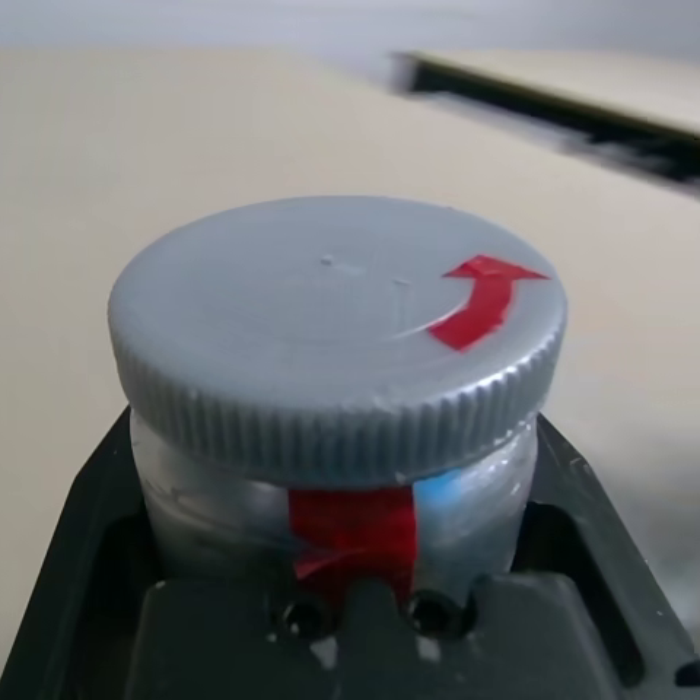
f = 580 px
Q: Compared to 11cm, is the round grey cap wider? Return a boolean.
A: False
Q: Quick one: depth of the round grey cap in cm? A rough figure will do.
A: By my estimate, the round grey cap is 7cm from the camera.
